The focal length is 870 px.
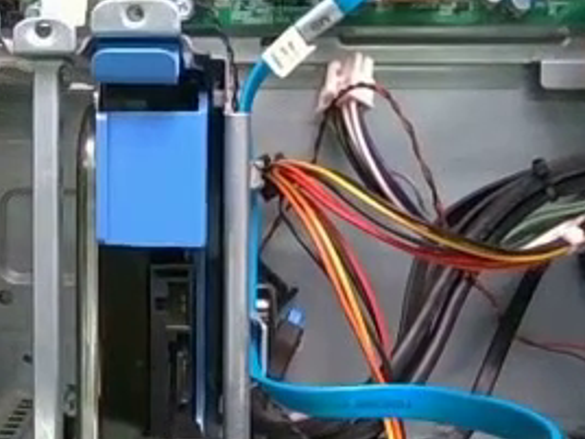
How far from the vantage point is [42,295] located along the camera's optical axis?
17.0 cm

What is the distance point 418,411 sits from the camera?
216 millimetres

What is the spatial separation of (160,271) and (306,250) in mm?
159

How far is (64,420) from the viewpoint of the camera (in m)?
0.178

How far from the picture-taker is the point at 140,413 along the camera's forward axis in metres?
0.175

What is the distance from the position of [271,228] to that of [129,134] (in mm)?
164

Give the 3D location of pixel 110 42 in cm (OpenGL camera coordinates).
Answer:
(-3.6, 3.5, -16.5)

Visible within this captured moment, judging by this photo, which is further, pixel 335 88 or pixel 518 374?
pixel 518 374

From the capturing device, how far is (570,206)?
306 mm

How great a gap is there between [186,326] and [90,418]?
0.090ft

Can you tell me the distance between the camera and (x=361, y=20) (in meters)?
0.310

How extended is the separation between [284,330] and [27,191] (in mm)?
108

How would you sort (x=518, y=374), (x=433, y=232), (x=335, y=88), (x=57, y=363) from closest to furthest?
(x=57, y=363)
(x=433, y=232)
(x=335, y=88)
(x=518, y=374)

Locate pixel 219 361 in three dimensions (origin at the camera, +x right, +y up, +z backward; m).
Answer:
(-0.016, -0.029, -0.183)

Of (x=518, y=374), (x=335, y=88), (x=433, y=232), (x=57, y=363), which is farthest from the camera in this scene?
(x=518, y=374)

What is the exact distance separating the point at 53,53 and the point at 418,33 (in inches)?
7.21

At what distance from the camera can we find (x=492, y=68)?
32.4cm

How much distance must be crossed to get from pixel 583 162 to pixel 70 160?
6.37 inches

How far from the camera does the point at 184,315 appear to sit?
0.175 meters

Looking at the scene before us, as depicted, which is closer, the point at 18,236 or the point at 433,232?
the point at 433,232

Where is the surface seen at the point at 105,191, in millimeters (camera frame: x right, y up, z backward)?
(-36, 5, -165)

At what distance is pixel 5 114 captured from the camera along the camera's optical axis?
1.026 feet

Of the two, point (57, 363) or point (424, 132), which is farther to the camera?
point (424, 132)
